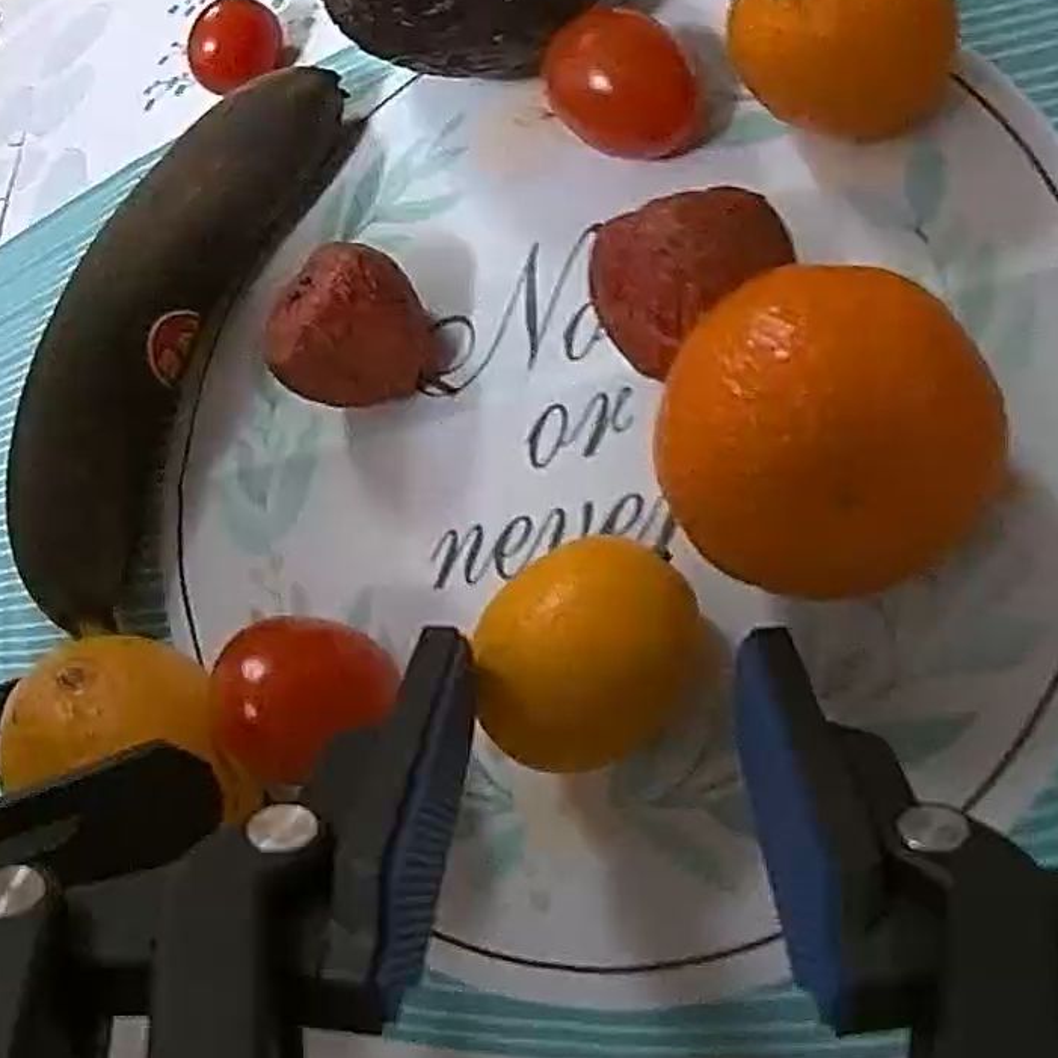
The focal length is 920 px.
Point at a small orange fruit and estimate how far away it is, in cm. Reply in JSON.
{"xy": [829, 439], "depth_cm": 10.4}
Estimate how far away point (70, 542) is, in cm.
17.9
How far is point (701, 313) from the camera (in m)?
0.130
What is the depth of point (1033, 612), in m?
0.122
